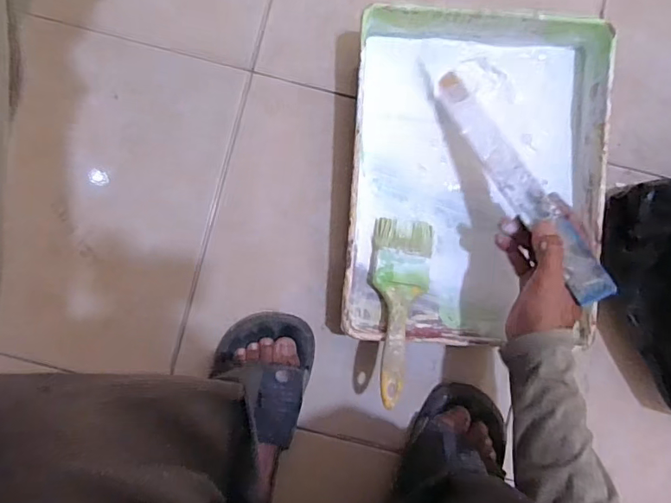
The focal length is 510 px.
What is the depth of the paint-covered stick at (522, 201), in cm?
51.9
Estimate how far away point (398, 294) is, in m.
0.540
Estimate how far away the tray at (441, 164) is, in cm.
57.8
